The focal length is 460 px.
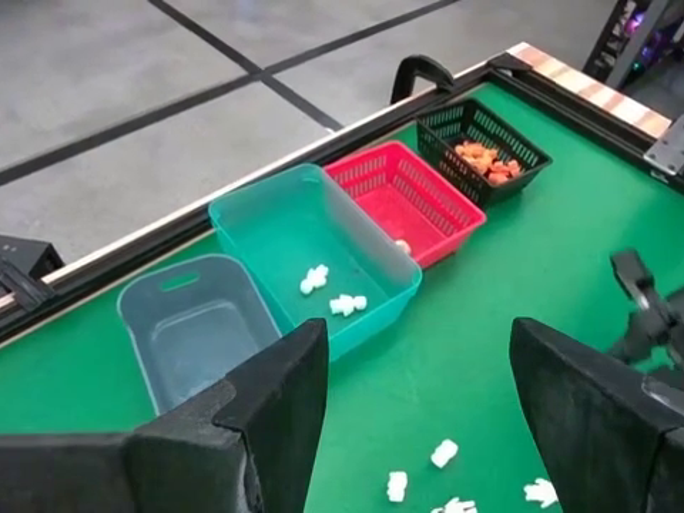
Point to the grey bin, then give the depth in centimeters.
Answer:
(190, 331), 42.9 centimeters

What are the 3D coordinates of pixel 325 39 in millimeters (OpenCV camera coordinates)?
(-87, -1207, 2585)

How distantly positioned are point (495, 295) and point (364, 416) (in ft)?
0.650

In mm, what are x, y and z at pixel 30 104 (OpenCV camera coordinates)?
(-1253, -613, 1960)

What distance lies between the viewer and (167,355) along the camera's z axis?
0.413m

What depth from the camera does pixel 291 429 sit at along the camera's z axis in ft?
0.256

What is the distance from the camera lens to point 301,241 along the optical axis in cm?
50.5

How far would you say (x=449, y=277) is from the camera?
1.639 feet

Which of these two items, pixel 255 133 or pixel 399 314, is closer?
pixel 399 314

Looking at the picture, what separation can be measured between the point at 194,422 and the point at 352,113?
2213 mm

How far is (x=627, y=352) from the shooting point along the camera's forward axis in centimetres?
35.7

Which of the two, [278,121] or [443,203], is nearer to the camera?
[443,203]

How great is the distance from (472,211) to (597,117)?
1.276ft

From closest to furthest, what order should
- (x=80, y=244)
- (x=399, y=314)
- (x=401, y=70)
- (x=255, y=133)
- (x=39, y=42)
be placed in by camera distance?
(x=399, y=314)
(x=401, y=70)
(x=80, y=244)
(x=255, y=133)
(x=39, y=42)

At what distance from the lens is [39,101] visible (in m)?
1.978

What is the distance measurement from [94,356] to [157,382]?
67 mm

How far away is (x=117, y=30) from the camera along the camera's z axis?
2396 millimetres

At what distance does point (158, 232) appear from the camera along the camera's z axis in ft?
1.570
